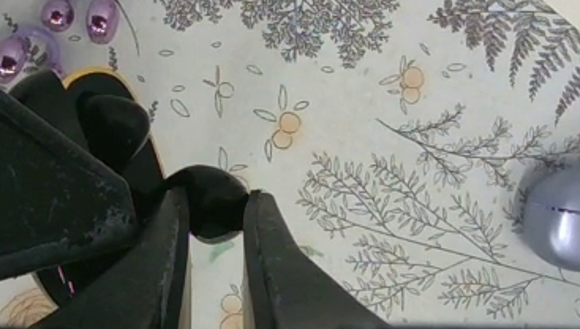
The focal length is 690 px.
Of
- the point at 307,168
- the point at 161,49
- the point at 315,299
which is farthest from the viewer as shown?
the point at 307,168

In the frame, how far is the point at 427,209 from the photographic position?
32.4 centimetres

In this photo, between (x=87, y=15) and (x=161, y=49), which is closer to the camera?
(x=87, y=15)

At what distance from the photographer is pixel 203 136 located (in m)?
0.29

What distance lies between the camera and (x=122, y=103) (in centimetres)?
14.7

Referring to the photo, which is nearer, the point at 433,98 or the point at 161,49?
the point at 161,49

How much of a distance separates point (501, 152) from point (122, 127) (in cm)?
23.1

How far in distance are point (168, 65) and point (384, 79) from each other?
0.319ft

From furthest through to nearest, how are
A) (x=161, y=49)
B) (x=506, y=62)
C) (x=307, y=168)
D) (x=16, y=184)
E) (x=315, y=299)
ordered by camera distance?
1. (x=506, y=62)
2. (x=307, y=168)
3. (x=161, y=49)
4. (x=16, y=184)
5. (x=315, y=299)

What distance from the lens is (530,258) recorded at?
34.5 cm

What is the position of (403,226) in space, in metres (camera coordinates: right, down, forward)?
(0.051, 0.028, 0.321)

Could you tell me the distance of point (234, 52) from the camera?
28.6 cm

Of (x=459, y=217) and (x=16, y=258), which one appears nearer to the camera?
(x=16, y=258)

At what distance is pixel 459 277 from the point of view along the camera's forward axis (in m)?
0.33

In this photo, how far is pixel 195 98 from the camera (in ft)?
0.93

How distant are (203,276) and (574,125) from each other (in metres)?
0.19

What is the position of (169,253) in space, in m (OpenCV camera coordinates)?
(-0.019, 0.014, 0.106)

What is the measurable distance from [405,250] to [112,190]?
8.65 inches

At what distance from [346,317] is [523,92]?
0.27m

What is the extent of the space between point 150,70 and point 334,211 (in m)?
0.10

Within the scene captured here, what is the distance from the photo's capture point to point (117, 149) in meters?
0.14

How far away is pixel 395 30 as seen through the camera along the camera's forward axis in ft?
1.01

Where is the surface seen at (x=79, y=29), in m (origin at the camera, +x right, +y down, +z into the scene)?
(-0.084, -0.054, 0.264)
